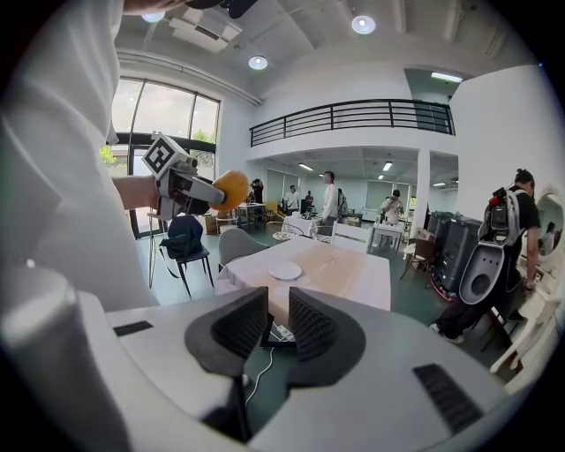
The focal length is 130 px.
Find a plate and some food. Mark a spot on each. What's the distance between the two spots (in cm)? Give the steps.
Plate: at (284, 270), depth ~ 60.8 cm
Food: at (231, 188), depth ~ 23.5 cm
Offset across the image ~ 30.8 cm
Depth offset = 60.8 - 23.5 = 37.3 cm
Distance = sqrt(offset across the image**2 + depth offset**2) = sqrt(30.8**2 + 37.3**2) = 48.4 cm
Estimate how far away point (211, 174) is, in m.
4.150
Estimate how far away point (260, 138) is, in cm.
451.9
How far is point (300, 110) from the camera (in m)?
3.378
